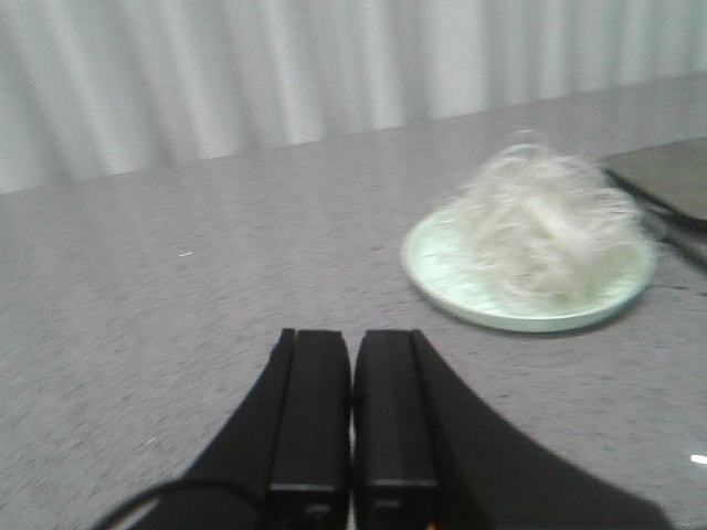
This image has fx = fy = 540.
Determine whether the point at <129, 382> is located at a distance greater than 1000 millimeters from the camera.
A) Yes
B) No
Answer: B)
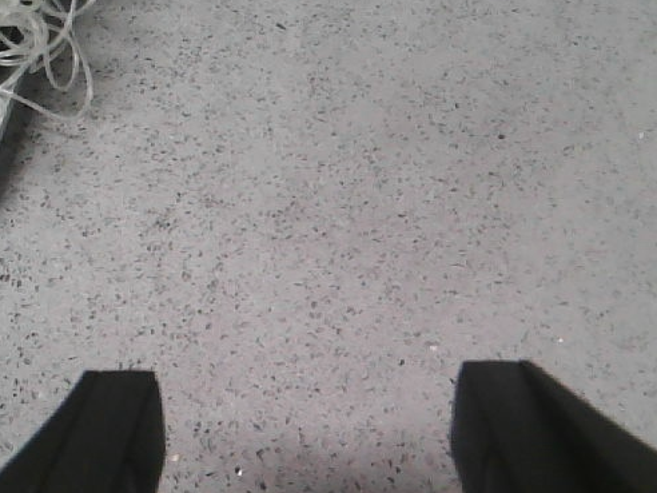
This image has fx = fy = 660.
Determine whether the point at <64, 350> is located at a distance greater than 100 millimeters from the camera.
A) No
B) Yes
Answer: B)
